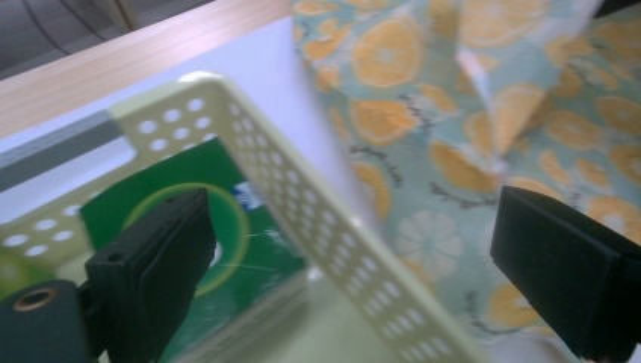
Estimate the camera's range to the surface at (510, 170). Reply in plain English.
Looks like 10.3 inches.

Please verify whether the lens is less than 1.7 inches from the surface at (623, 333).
No

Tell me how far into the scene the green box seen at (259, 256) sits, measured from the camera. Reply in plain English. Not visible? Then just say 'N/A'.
It's about 5.6 inches away.

